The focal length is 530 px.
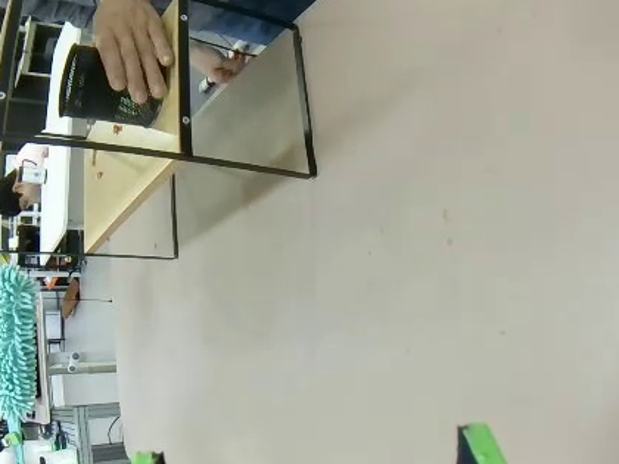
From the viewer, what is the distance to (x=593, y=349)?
0.32 m

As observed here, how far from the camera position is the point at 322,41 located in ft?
1.94

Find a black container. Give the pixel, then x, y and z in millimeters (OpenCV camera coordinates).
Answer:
(95, 86), at (-224, -158, 518)

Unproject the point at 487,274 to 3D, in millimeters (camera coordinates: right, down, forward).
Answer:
(138, 31, 396)

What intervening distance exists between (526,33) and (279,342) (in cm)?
43.4

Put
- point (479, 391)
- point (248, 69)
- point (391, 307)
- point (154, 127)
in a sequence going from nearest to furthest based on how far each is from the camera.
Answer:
point (479, 391), point (391, 307), point (154, 127), point (248, 69)

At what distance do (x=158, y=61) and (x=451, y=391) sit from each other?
431 millimetres

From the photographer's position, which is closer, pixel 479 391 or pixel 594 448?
pixel 594 448

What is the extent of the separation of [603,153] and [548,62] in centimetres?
8.4

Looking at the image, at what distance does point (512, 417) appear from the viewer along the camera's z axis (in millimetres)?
363

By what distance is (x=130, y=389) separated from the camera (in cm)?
107.7

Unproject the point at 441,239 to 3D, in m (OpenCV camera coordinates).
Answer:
(0.110, 0.005, 0.436)

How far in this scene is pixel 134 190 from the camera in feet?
1.96

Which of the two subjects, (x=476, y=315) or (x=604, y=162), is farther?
(x=476, y=315)

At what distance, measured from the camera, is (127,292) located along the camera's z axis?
1100mm

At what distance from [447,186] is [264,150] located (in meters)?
0.30

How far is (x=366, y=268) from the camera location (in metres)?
0.51

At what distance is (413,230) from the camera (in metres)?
0.46
